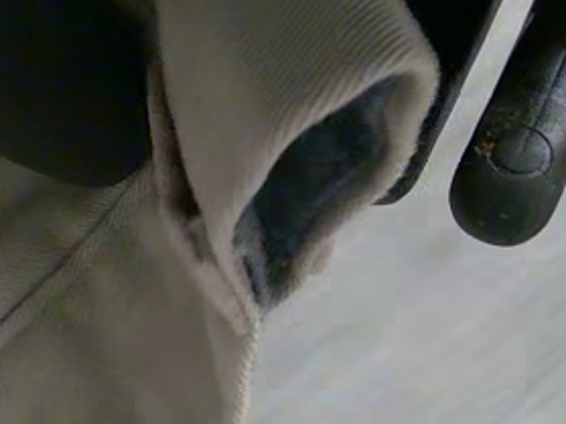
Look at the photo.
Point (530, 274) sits 60.7 cm from the camera.
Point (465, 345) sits 60.4 cm from the camera.
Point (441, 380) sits 60.1 cm from the camera.
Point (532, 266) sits 60.8 cm from the camera.
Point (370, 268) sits 61.7 cm from the camera.
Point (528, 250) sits 60.9 cm from the camera.
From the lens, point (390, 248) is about 61.8 cm away.
